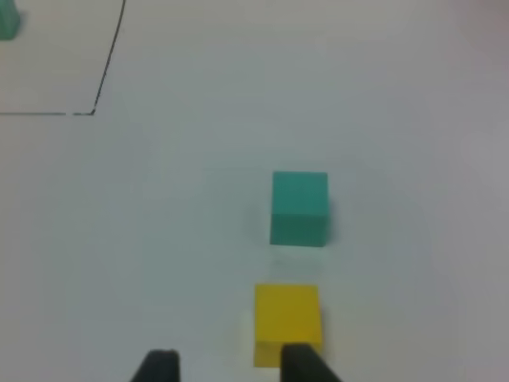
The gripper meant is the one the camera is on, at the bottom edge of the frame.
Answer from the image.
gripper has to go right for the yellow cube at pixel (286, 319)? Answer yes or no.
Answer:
yes
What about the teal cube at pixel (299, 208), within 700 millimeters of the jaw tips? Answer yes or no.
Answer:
yes
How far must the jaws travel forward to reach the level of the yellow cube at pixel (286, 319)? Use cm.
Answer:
roughly 21.1 centimeters
